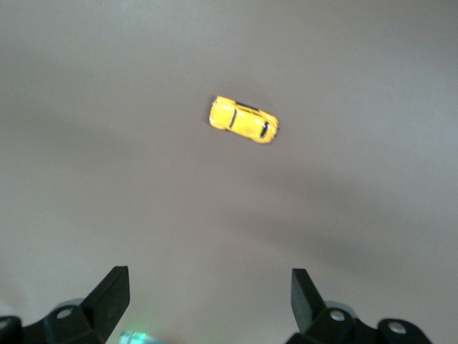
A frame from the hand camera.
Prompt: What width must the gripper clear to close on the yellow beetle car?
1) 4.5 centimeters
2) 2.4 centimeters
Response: 1) 4.5 centimeters

